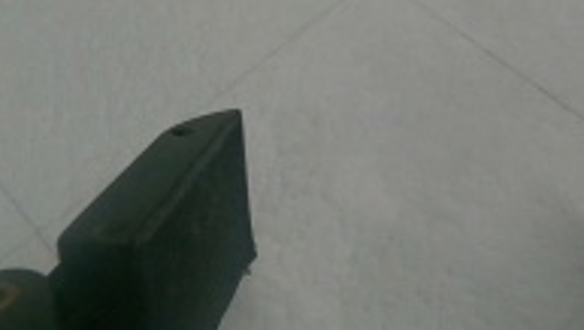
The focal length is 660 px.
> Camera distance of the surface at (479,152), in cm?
13.4 centimetres
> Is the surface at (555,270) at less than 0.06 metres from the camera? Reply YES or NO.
NO
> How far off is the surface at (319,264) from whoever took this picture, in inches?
5.1 inches
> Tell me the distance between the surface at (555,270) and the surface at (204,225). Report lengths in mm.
70 millimetres
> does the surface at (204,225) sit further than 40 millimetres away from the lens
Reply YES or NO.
YES
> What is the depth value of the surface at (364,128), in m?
0.141 metres
